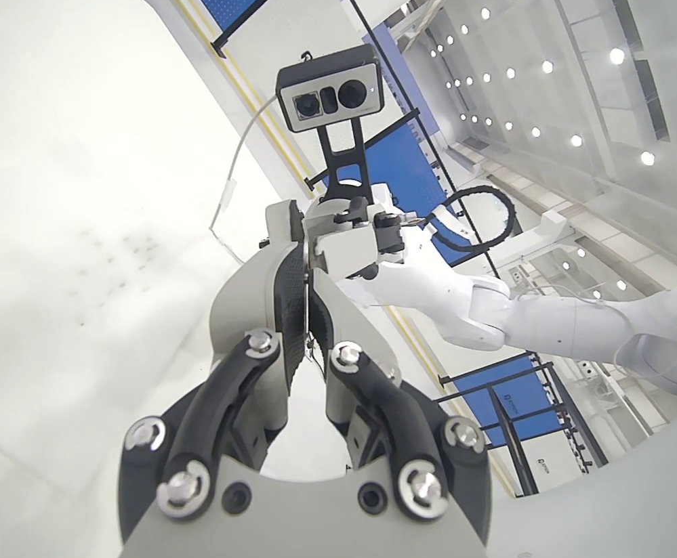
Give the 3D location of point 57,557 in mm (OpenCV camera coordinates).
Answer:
(-163, 164, 163)

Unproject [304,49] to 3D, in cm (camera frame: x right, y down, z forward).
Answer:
(-27.0, -185.7, 254.1)

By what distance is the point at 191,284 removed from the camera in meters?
0.350

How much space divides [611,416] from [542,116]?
491.2cm

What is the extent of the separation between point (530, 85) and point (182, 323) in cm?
711.2

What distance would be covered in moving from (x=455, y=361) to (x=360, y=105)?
13.585 ft

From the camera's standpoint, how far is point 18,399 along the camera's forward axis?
0.176m

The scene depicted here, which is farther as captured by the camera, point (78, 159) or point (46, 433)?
point (78, 159)

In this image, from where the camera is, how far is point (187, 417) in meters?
0.071

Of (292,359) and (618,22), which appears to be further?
(618,22)

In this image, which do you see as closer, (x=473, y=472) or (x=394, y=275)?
(x=473, y=472)

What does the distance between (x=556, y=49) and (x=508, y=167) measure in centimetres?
226.5

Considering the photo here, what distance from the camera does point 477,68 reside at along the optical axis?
624.2cm

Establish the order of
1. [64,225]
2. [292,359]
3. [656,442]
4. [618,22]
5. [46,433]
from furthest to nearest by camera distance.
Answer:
[618,22]
[656,442]
[64,225]
[46,433]
[292,359]

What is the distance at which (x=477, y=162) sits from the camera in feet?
21.572

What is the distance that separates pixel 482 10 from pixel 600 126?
2.790 m

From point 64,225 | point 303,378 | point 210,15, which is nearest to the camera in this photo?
point 64,225

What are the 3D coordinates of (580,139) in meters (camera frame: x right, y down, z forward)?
(3.901, -2.250, 5.298)

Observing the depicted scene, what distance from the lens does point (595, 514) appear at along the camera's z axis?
314 mm

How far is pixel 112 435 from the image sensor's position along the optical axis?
0.219 metres

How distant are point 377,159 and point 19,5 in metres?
2.909

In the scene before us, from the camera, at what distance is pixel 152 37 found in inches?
19.05

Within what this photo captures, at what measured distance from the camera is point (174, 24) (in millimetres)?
2214
